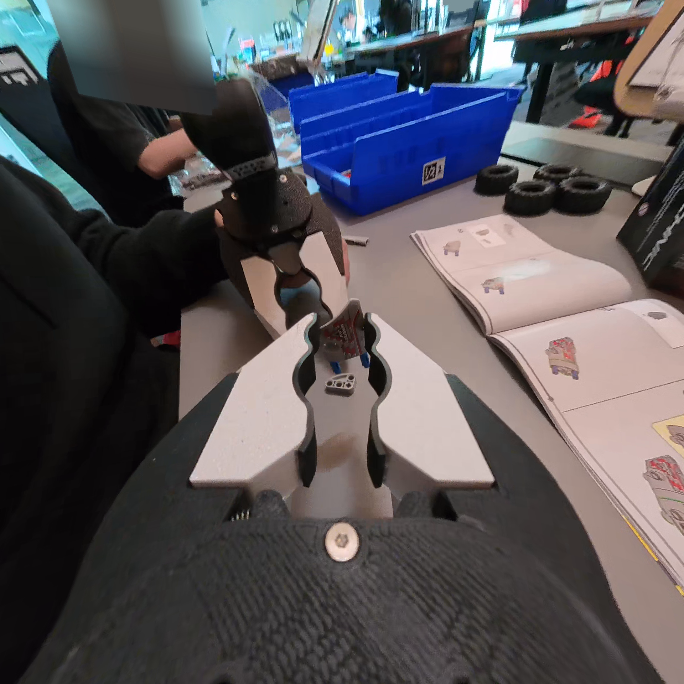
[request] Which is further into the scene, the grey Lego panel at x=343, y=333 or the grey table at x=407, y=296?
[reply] The grey table, by depth.
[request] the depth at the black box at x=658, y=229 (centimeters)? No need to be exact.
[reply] Roughly 25 cm.
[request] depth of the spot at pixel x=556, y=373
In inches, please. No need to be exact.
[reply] It's roughly 8 in from the lens.
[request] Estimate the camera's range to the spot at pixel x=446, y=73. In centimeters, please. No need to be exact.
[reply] Close to 293 cm.
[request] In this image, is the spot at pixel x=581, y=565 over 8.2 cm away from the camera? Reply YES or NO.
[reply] NO
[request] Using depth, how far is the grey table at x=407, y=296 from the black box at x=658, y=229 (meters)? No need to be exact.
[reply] Looks like 0.22 m.
